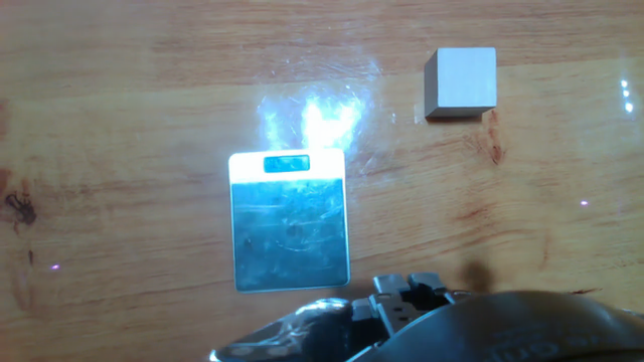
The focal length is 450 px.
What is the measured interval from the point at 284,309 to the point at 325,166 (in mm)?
138

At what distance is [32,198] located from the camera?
1.389 ft

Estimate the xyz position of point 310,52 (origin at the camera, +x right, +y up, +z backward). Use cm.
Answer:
(-1.7, 12.4, -43.2)

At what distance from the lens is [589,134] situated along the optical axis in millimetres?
431

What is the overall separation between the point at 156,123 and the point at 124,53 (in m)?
0.072

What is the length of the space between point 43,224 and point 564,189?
1.590 ft

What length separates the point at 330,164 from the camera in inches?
16.43

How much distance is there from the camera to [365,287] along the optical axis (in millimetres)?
422

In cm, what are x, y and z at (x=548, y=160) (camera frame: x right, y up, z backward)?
(20.7, 2.2, -42.9)

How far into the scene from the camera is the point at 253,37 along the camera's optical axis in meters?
0.432

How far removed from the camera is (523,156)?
429mm

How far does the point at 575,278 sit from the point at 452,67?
0.227m

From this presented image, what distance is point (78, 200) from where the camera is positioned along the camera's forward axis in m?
0.424

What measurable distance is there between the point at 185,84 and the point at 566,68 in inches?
14.15

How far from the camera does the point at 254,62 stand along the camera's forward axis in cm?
43.1

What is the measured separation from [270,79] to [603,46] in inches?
12.51

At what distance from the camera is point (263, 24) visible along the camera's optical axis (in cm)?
43.2

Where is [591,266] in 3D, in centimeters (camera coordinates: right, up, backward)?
(24.4, -7.7, -42.5)
